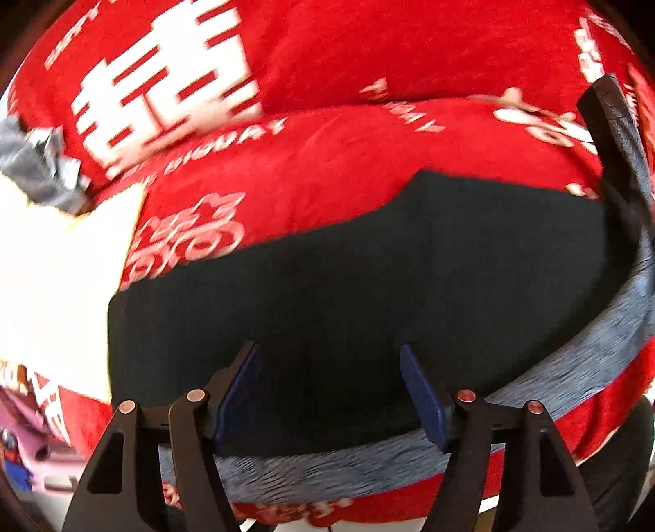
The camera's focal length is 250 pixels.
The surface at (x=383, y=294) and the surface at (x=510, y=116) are 42cm apart.
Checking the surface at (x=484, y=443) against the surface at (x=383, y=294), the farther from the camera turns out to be the surface at (x=383, y=294).
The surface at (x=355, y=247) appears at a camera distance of 18cm.
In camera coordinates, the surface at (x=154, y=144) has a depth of 33cm.
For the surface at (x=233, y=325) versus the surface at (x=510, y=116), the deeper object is the surface at (x=510, y=116).
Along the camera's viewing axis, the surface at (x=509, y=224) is 16cm out.
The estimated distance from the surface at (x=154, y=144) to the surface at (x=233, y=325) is 42cm.
